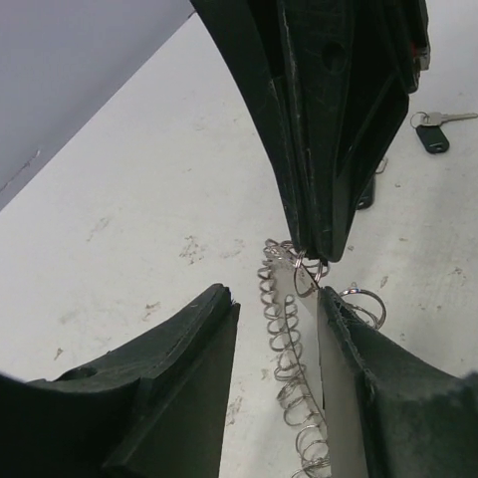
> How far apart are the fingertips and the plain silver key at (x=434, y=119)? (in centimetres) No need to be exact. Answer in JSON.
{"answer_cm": 34}
